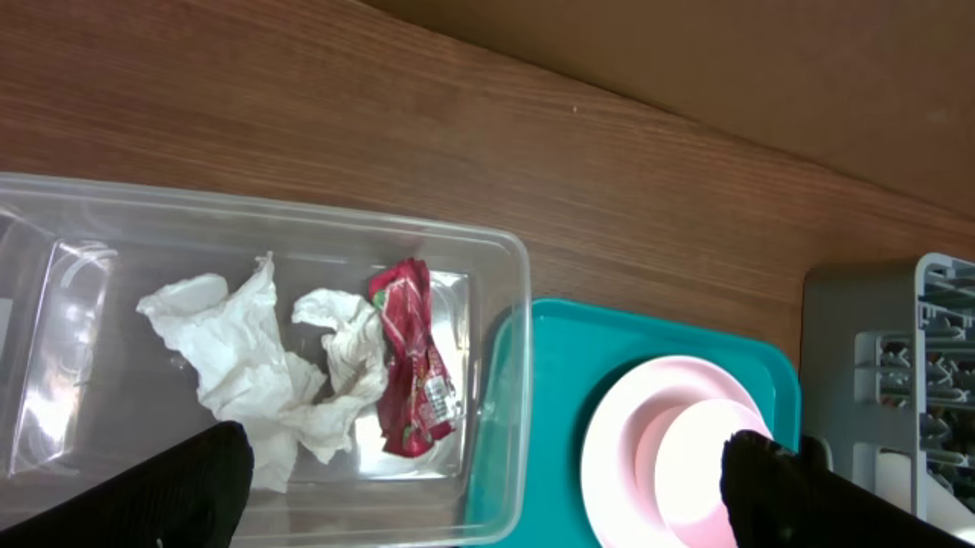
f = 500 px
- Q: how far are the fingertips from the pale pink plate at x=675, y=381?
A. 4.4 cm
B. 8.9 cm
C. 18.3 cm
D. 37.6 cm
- D.
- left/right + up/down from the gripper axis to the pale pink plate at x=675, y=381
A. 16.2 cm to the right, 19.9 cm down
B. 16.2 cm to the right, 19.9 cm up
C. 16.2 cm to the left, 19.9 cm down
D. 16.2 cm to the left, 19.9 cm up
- A.
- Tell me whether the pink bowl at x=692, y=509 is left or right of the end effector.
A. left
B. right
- B.
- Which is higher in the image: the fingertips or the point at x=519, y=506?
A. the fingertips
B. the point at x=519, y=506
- A.
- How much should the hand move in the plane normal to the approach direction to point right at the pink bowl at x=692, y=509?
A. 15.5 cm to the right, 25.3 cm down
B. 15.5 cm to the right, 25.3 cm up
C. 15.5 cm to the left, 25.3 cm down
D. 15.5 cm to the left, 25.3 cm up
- A.
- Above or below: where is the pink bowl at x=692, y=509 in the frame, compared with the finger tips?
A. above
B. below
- B.
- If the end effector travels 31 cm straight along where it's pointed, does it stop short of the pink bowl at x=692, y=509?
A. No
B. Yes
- A.
